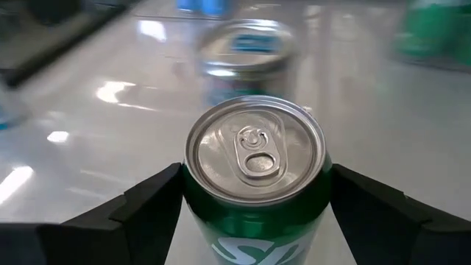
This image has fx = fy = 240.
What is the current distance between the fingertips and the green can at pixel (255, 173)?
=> 2.7 cm
